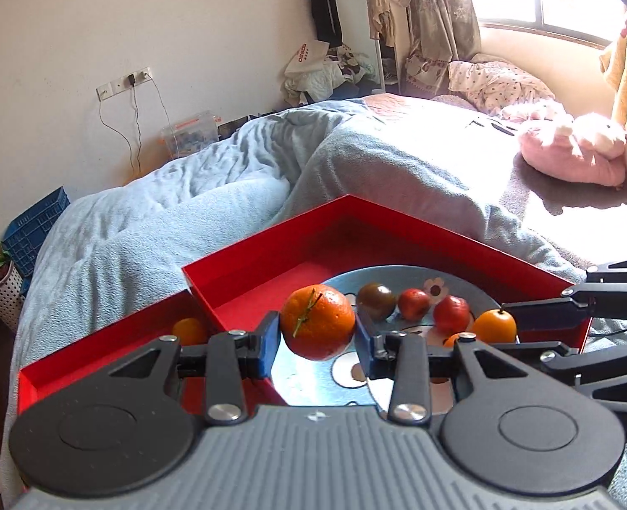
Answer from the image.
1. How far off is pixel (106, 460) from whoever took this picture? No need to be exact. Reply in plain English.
4 cm or so.
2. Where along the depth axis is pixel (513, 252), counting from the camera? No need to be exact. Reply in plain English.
Maybe 40 cm.
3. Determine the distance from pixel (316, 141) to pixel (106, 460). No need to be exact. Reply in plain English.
~78 cm
